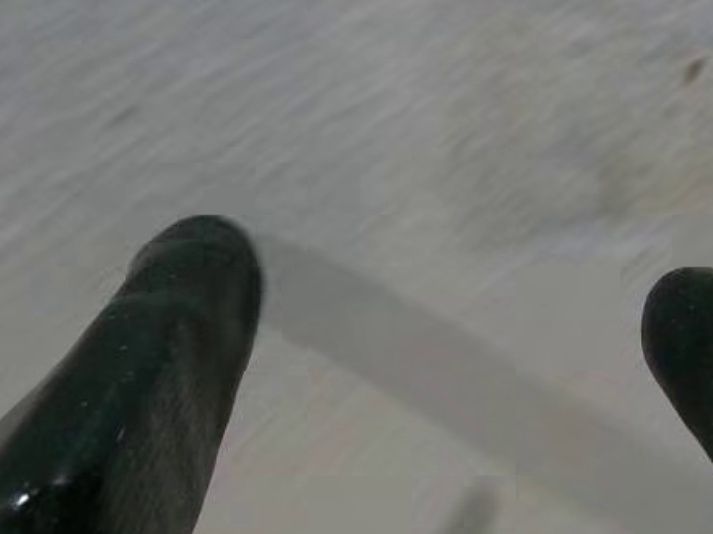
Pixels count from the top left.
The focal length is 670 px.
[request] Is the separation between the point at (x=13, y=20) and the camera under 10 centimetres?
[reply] yes
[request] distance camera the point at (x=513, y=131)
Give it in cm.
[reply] 10 centimetres
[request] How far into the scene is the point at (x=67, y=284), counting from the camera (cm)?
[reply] 9 centimetres
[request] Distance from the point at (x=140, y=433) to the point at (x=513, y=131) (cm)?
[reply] 7 centimetres
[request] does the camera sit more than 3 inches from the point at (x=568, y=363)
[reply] yes
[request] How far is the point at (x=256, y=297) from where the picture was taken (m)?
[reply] 0.11 metres
